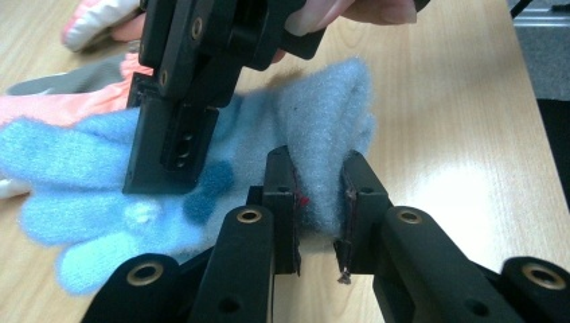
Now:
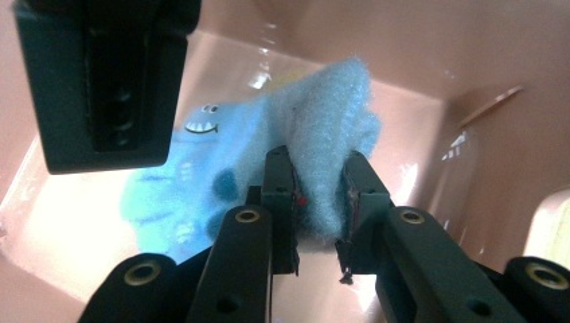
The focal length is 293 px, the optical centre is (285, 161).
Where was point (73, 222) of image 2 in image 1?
out of view
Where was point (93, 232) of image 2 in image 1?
out of view
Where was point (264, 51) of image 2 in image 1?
out of view
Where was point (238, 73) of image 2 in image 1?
out of view
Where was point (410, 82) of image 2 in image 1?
out of view
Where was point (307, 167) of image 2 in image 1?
moved
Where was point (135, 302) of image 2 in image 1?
on the gripper
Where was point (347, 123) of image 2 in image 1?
moved
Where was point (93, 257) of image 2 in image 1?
out of view
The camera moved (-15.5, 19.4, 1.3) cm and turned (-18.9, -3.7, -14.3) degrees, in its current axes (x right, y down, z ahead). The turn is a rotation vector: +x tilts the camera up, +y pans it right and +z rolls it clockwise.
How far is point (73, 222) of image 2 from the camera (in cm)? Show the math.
Match in image 1: out of view, so can't triangulate
Depth ≈ 17.2 cm
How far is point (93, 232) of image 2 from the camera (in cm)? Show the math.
Match in image 1: out of view, so can't triangulate
Depth ≈ 16.8 cm
